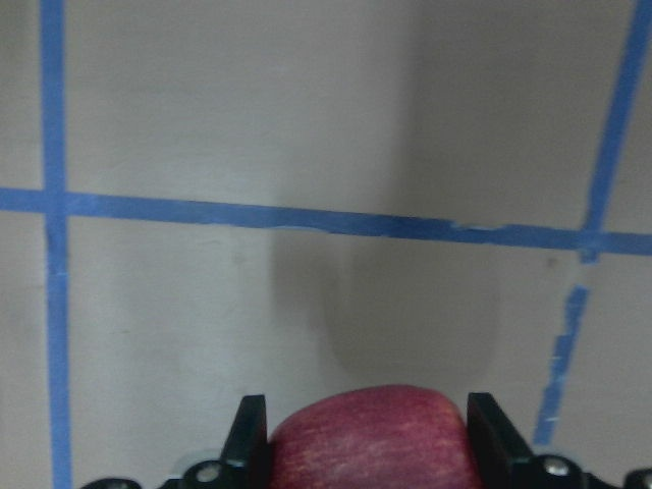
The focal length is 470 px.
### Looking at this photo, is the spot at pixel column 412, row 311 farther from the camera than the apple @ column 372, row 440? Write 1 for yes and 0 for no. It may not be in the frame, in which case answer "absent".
1

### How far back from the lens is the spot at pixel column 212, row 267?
22.4 centimetres.

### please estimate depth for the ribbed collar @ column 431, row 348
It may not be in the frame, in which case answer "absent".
absent

